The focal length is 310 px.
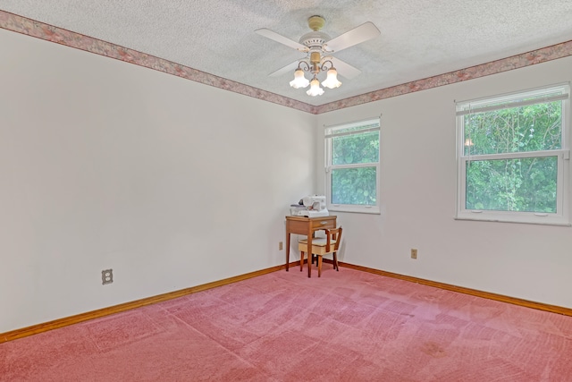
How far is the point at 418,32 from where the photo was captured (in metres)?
2.47

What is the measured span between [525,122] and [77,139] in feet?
13.2

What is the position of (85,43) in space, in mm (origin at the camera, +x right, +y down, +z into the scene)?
(-1676, -1232, 2555)

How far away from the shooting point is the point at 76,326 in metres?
2.43

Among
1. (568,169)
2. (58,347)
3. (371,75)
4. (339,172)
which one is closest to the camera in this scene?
(58,347)

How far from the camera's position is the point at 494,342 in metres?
2.19

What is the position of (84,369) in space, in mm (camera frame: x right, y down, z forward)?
(-1238, 1093, 1879)

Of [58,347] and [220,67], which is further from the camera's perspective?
[220,67]

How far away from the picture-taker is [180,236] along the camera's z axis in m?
3.16

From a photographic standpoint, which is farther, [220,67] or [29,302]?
[220,67]

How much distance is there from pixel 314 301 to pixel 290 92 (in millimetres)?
2572

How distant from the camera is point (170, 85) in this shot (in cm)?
307

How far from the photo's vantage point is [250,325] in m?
2.46

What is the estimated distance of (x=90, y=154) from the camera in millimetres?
2590

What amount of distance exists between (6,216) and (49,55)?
4.18 feet

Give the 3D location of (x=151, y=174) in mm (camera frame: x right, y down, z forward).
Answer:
(-1297, -164, 2949)

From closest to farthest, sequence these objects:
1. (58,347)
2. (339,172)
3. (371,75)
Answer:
(58,347) → (371,75) → (339,172)

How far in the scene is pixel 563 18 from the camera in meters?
2.25

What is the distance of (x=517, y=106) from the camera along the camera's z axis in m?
2.90

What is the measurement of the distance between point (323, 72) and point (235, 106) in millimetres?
1109

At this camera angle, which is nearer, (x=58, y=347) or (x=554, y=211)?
(x=58, y=347)

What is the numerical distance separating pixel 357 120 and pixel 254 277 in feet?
8.06

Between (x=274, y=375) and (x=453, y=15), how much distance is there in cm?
272
